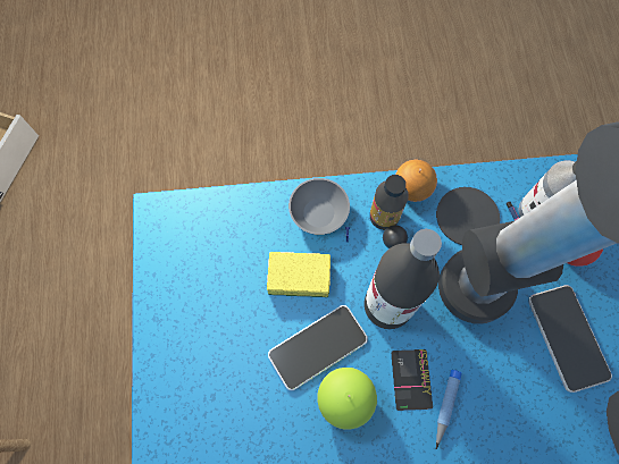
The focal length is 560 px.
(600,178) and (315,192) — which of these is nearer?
(600,178)

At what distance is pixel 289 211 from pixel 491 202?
0.332 meters

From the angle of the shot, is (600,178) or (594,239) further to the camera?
(594,239)

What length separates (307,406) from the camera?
81.7 cm

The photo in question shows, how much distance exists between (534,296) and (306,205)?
15.11 inches

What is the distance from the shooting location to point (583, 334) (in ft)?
2.770

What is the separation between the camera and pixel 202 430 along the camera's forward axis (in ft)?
2.643

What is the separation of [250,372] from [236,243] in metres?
0.204

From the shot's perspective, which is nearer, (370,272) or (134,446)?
(134,446)

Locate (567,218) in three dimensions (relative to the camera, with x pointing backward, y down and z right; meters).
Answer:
(-0.503, -0.012, 0.232)

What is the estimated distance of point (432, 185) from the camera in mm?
880

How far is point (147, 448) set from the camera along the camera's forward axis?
797 millimetres

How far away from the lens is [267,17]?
1.879 metres

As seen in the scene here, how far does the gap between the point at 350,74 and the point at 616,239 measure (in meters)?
1.484

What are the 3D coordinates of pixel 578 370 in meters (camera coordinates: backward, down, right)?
(-0.826, 0.204, 0.397)

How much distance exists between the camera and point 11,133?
158.9 cm

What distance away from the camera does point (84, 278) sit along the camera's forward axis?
1574 mm
